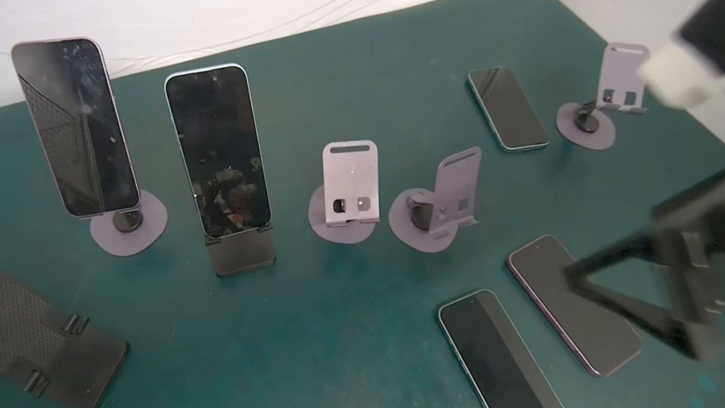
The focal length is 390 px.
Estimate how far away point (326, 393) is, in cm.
38.1
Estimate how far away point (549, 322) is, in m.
0.42
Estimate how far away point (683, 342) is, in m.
0.18
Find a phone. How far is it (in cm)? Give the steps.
Location: (515, 392)
Edge pixels: (473, 386), (530, 353)
Size in the image = √((530 - 473)² + (386 - 353)²) = 66 px
Physical size ≈ 7.1 cm
Depth = focal length · physical size / size in the image = 390 · 7.1 / 66 = 42.0 cm
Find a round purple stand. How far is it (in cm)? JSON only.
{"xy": [121, 244], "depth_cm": 44.1}
